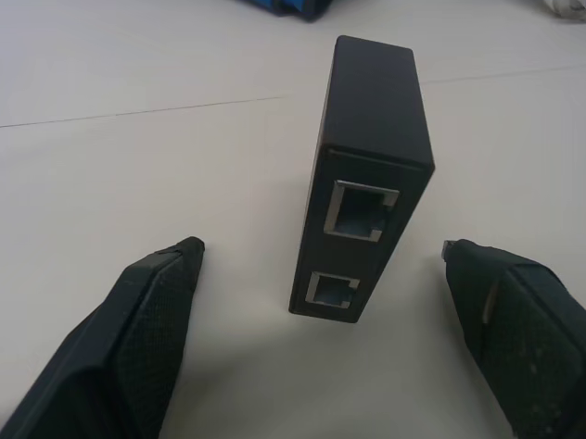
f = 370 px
Is point (360, 201) more than 33 mm from where the picture was taken?
Answer:
yes
Checking: how far is point (446, 428) from my camera right now (millimeters)?
Answer:
80
Checking: how far is point (342, 342) from my camera right now (millimeters)?
Answer:
93
Quick one: point (163, 394) or point (219, 329), which is farther out from the camera?
Answer:
point (219, 329)
Give the depth of point (476, 328) relative to the camera. (Unit: millimeters)
Answer:
78
What's the depth of point (173, 340) in this frame (millimeters)?
Answer:
74
